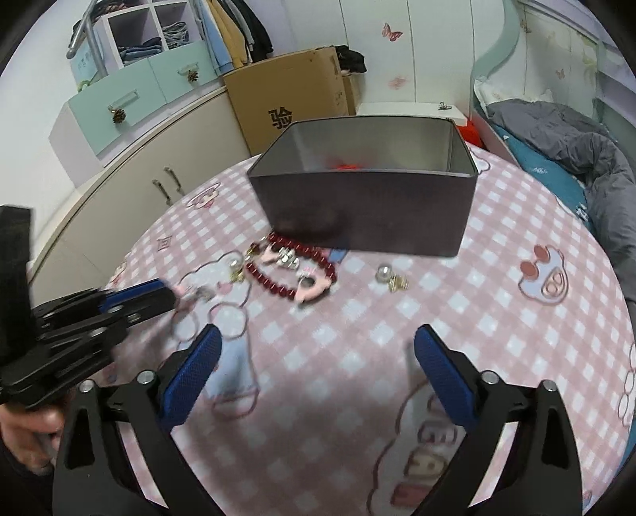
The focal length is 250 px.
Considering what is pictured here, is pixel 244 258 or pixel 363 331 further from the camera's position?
pixel 244 258

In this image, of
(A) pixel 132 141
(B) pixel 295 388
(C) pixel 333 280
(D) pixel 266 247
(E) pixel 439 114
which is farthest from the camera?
(E) pixel 439 114

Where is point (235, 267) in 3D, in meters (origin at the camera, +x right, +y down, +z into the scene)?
(-0.066, 0.007, 0.194)

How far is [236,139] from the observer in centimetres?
100.4

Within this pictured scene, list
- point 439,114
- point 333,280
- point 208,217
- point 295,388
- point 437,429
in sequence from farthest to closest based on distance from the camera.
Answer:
point 439,114, point 208,217, point 333,280, point 295,388, point 437,429

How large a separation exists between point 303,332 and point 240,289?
6.2cm

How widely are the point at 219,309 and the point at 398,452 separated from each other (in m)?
0.153

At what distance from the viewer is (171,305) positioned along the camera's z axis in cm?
15.2

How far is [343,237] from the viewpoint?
172 millimetres

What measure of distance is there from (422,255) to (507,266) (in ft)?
0.224

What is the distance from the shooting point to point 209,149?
2.814ft

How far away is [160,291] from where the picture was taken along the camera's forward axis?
144 millimetres

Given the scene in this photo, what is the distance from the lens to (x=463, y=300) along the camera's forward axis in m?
0.135

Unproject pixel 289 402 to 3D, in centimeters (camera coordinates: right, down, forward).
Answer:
(-1.5, 8.0, 12.0)

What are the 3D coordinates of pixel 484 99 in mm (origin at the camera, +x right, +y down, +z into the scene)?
(960, -918, 934)

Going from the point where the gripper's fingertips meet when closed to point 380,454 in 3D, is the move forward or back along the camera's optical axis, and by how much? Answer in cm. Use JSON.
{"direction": "back", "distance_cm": 3.8}

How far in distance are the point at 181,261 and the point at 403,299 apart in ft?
0.661

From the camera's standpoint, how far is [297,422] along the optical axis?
0.366 feet

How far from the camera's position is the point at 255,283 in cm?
18.0

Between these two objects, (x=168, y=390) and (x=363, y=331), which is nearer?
(x=168, y=390)

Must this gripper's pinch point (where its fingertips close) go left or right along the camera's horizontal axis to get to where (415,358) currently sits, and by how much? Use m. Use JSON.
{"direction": "right", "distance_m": 0.054}

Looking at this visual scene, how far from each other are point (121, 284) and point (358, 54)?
1.469m

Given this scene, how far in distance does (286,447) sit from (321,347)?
63mm

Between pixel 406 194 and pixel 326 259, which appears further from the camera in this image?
pixel 326 259

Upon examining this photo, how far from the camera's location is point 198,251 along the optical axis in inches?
8.63

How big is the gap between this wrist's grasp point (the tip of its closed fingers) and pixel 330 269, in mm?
49

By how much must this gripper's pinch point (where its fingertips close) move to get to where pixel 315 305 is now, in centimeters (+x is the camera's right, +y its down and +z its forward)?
(-0.2, -0.6, 2.8)
